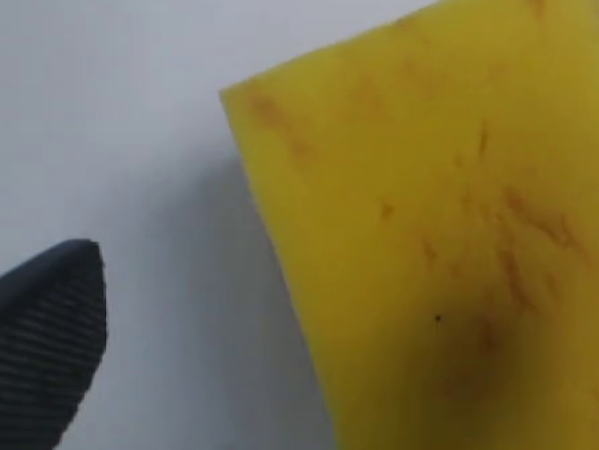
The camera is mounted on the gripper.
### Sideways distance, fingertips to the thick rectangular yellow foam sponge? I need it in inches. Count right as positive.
0.9

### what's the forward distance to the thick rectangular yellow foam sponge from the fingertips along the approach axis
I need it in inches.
1.3

